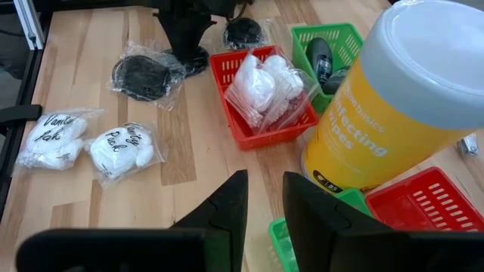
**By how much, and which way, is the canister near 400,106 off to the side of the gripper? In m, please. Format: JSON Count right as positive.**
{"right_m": 0.097}

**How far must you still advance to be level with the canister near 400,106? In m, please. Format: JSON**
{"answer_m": 0.068}

